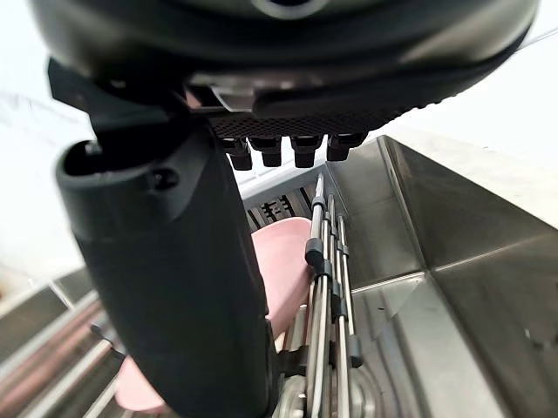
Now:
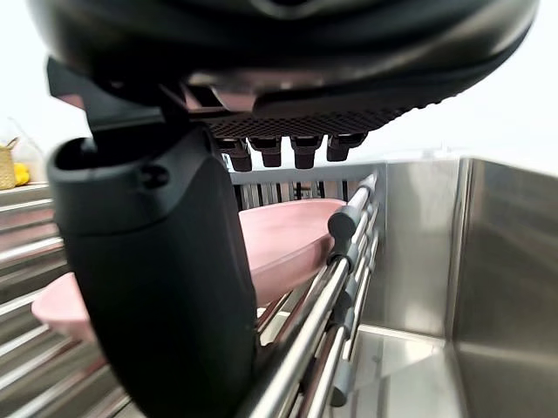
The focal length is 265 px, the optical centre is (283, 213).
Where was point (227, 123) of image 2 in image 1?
on the gripper
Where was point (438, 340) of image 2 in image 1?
[418, 273]
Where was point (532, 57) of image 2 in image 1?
hidden
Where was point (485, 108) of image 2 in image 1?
hidden
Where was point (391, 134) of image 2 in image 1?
hidden
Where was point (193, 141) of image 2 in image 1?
on the gripper
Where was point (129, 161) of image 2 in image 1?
on the gripper
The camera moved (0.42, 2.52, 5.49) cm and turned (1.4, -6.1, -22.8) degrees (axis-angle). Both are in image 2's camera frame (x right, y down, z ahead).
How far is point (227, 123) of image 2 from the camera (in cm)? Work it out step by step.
In image 1: it moves with the camera, so can't triangulate
Depth by eye ≈ 7.3 cm
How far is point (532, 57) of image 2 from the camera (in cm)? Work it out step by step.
In image 1: hidden, so can't triangulate
Depth by eye ≈ 32.8 cm
